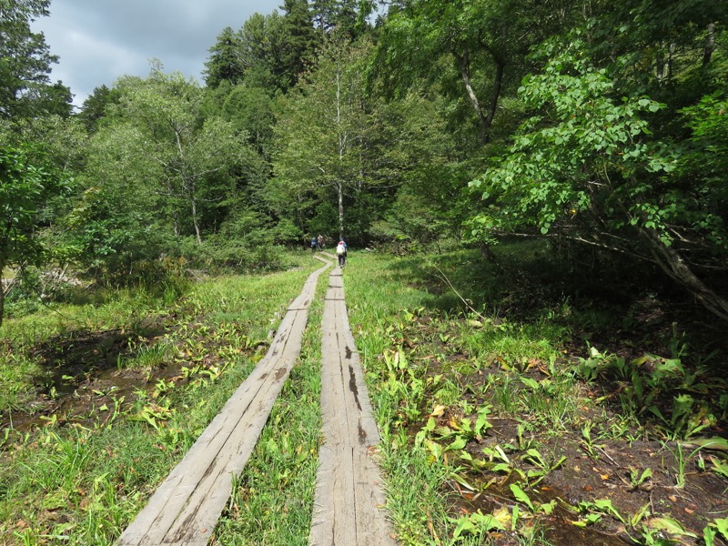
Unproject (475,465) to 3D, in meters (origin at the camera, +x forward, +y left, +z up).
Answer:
(2.70, -1.03, -1.77)

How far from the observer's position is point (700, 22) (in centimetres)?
355

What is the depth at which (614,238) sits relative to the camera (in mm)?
5023

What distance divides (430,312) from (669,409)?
4201 millimetres

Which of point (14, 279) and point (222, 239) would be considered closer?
point (14, 279)

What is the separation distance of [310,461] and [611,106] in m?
4.64

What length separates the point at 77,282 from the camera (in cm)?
1042

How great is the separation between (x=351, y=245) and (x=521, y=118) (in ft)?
64.0

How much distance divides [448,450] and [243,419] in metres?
2.24

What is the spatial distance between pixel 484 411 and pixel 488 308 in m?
3.83

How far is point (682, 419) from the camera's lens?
289cm

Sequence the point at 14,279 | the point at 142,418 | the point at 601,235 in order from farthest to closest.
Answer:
the point at 14,279, the point at 601,235, the point at 142,418

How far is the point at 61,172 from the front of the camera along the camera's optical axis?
4.96 m

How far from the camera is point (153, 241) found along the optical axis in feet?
36.3

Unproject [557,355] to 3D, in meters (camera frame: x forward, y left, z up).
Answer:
(4.59, -3.02, -1.29)

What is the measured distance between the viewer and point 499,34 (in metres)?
7.76

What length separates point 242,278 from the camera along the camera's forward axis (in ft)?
42.3

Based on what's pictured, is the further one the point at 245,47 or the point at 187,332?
the point at 245,47

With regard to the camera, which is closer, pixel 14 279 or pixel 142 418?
pixel 142 418

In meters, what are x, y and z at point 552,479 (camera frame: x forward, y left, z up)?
(2.60, -1.67, -1.83)

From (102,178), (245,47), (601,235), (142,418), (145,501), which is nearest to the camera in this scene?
(145,501)

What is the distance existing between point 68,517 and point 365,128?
81.9ft

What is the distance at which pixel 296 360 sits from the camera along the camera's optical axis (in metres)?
4.84
